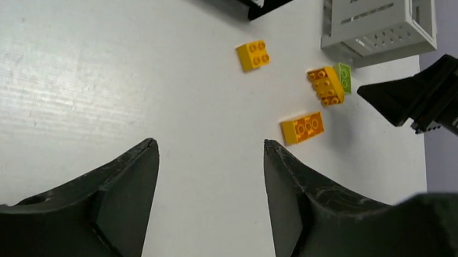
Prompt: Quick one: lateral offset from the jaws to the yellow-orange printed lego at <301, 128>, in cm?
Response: Probably 11 cm right.

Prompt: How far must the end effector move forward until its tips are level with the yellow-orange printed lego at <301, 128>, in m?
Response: Around 0.16 m forward.

